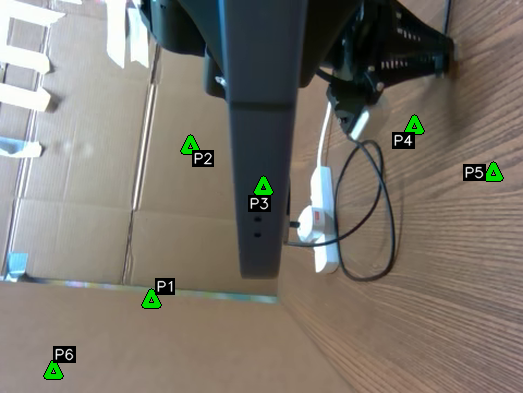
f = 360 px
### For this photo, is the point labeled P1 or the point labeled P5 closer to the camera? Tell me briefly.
That's the point labeled P5.

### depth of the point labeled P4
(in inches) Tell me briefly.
The depth is 15.5in.

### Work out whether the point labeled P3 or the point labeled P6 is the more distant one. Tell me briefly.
The more distant is the point labeled P6.

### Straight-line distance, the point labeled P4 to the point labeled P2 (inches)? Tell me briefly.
Roughly 31.9in in a straight line.

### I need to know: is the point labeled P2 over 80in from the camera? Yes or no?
No

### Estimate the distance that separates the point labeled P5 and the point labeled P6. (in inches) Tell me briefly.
Looks like 22.8in.

